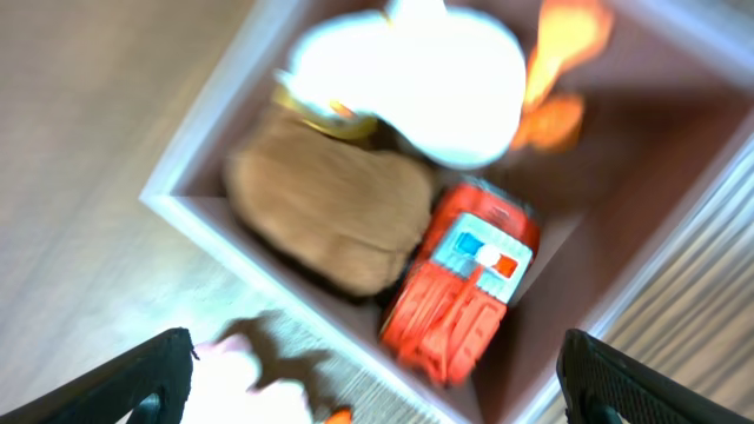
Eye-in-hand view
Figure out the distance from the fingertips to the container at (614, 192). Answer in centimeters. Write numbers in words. twenty centimetres
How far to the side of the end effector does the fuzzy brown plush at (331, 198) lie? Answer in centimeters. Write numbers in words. left by two centimetres
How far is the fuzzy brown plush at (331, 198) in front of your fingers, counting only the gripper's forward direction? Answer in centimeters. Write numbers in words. ten centimetres
